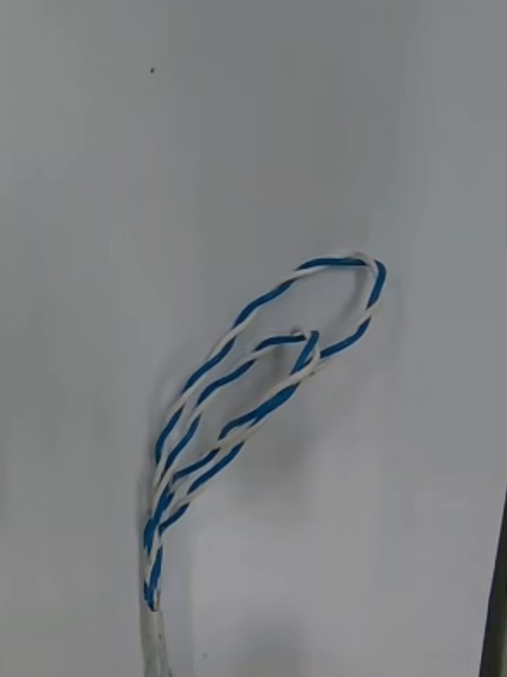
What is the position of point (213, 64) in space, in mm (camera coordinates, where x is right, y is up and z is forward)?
(-6, 40, 101)

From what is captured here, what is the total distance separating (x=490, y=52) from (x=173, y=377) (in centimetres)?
6.9

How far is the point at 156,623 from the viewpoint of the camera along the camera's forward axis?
0.427 ft

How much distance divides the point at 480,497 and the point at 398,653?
0.04m

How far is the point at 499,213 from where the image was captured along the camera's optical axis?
0.371ft

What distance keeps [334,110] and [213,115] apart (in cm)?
1.8

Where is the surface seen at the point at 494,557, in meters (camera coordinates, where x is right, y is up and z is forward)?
(0.046, -0.042, 0.133)

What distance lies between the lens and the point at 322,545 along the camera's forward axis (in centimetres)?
12.9

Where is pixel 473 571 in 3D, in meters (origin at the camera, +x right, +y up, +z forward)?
(0.042, -0.045, 0.134)

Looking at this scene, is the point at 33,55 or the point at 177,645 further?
the point at 177,645

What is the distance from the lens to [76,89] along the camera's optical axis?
0.10 m

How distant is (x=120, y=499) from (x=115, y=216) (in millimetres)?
51

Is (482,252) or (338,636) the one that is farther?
(338,636)

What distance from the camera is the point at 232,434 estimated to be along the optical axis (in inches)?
4.70

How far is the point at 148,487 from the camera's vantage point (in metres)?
0.12

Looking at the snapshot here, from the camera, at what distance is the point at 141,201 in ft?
0.35

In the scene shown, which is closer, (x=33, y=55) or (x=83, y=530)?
(x=33, y=55)

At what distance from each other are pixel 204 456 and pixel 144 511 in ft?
0.05

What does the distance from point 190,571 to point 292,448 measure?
1.25 inches

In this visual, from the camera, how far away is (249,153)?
10.6 cm

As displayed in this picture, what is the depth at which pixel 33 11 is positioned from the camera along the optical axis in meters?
0.10
